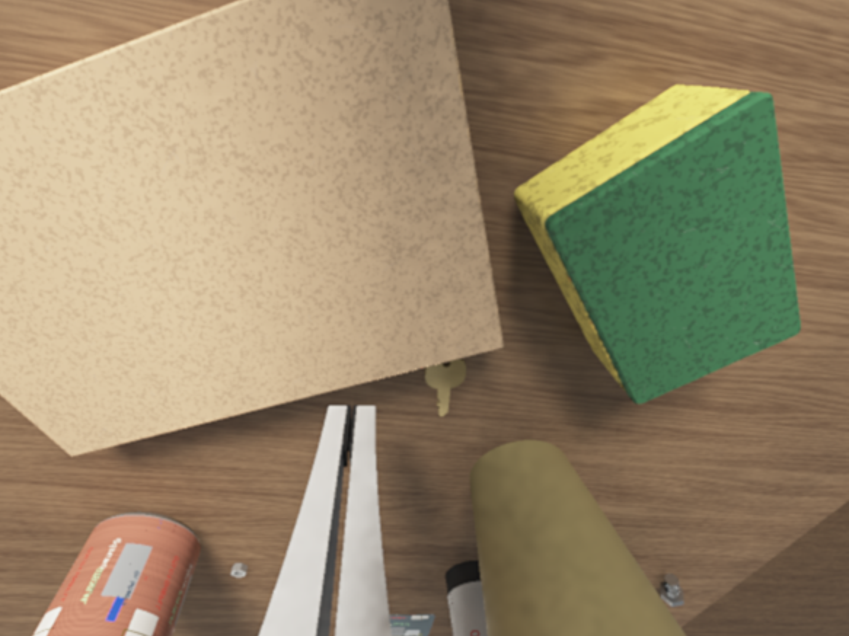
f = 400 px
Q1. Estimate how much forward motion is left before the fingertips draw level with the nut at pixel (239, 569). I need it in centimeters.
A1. 5.6 cm.

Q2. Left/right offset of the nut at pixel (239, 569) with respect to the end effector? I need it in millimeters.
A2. 94 mm left.

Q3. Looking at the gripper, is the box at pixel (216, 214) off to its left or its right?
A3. Left.

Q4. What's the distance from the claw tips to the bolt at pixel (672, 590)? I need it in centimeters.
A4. 35.9 cm.

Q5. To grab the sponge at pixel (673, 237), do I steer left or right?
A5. Right.

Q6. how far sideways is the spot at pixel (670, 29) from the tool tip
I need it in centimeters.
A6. 10.2 cm right.

